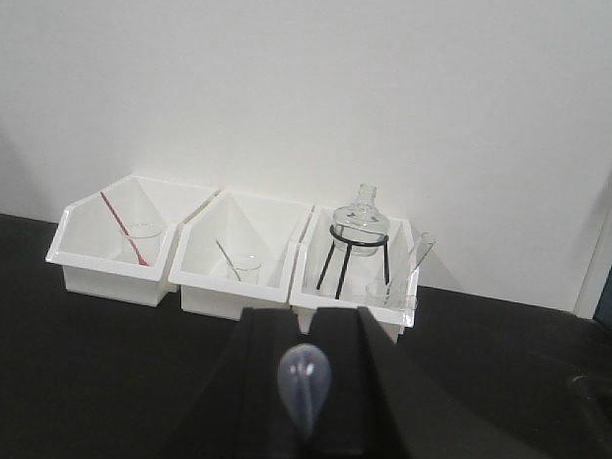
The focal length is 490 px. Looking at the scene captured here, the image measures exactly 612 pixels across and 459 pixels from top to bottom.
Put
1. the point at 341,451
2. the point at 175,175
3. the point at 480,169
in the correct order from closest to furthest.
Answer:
the point at 341,451 < the point at 480,169 < the point at 175,175

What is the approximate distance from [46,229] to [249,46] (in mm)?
464

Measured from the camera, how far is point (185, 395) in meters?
0.50

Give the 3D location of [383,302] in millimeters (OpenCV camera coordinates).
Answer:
(106, 100, 667)

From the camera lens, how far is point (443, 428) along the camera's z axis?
0.07 m

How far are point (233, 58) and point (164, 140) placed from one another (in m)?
0.17

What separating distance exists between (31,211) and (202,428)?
2.986 feet

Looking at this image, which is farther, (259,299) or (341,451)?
(259,299)

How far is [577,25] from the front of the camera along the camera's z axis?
25.83 inches

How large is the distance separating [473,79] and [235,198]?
405 millimetres

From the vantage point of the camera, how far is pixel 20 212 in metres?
0.86

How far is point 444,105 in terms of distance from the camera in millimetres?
711

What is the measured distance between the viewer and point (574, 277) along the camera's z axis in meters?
0.77

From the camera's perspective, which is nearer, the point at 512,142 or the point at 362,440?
the point at 362,440

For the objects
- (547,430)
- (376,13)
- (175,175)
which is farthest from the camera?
(175,175)

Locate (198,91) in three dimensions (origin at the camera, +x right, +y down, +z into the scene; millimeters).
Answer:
(-167, -215, 748)

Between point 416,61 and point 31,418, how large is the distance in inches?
24.91

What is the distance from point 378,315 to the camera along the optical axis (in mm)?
589

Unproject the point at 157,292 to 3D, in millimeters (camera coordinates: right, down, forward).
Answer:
(-193, 81, 634)

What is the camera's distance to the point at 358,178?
30.07 inches

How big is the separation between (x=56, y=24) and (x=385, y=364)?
83.4 centimetres

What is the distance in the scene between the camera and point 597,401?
1.914ft
